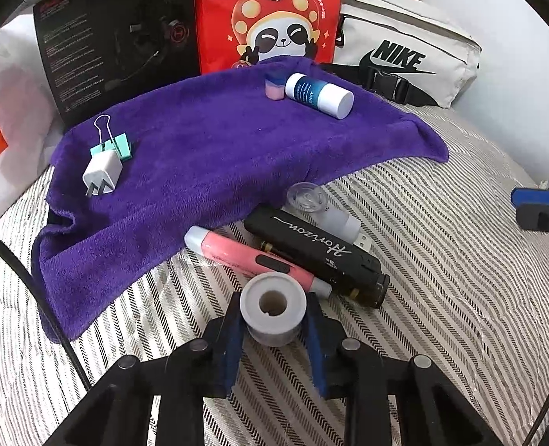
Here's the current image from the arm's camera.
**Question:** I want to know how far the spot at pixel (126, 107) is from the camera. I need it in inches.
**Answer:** That's 9 in.

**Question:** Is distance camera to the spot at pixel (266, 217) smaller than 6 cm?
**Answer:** nope

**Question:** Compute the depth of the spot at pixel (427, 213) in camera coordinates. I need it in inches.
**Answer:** I'd estimate 7 in.

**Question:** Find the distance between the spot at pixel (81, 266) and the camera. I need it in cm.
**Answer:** The camera is 10 cm from the spot at pixel (81, 266).

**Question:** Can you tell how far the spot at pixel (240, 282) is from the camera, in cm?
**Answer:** It's 13 cm away.

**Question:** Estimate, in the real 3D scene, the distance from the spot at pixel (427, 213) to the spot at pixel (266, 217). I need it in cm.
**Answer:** ~14 cm

